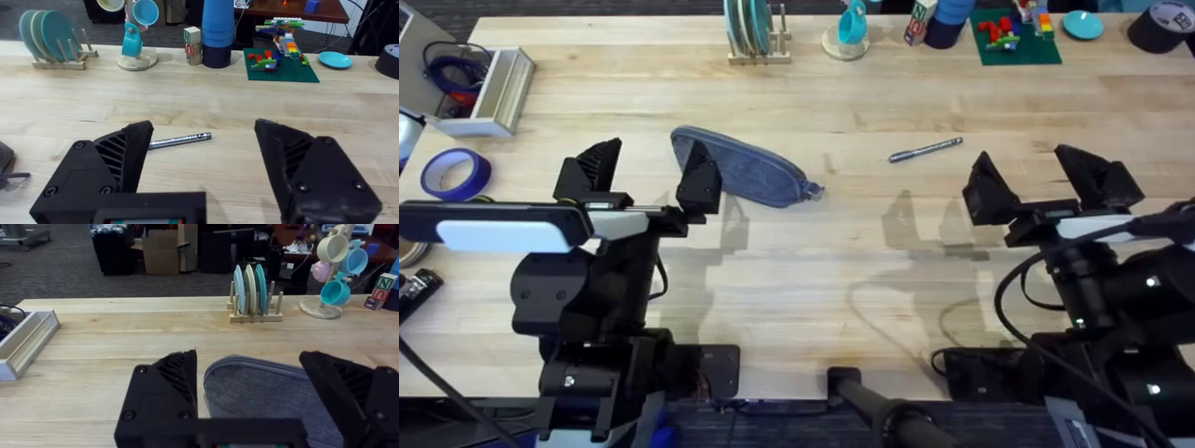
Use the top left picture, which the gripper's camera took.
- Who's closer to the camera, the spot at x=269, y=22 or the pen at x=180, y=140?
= pen at x=180, y=140
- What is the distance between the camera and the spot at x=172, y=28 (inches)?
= 121.8
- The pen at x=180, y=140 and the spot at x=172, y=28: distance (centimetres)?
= 297.6
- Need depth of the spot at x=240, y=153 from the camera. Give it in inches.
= 14.1
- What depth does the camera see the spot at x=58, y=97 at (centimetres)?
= 46.5
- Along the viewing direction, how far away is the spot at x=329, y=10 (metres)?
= 1.222
